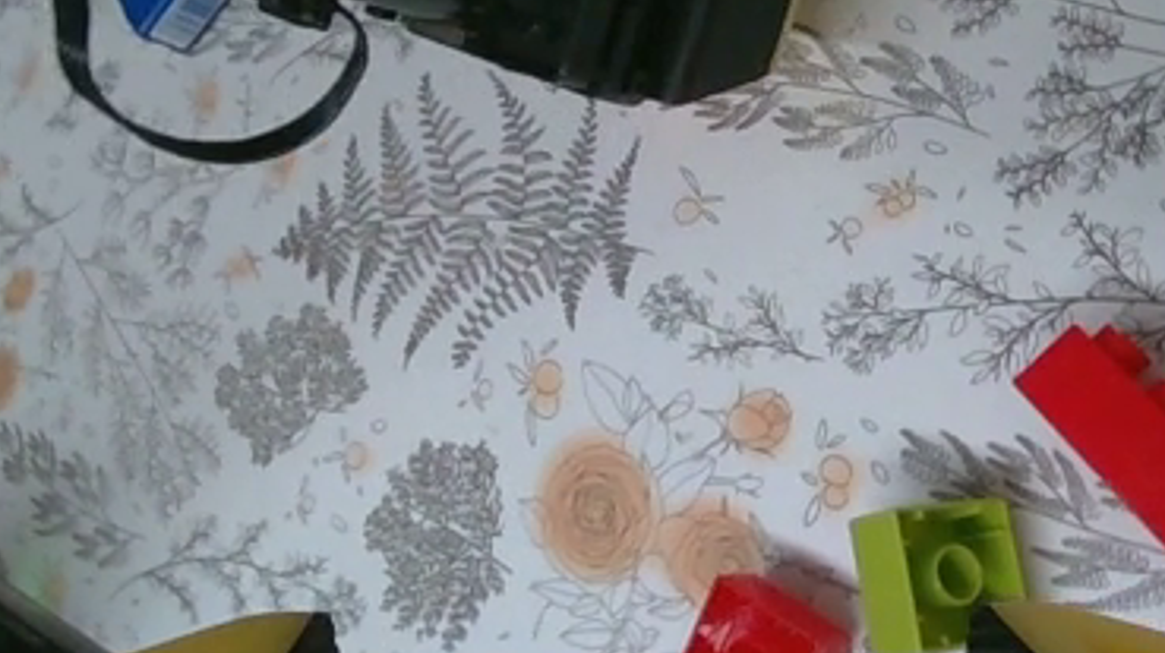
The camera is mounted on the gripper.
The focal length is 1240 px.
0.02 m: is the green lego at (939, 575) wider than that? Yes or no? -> yes
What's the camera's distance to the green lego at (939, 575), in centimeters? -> 28.0 cm, roughly.
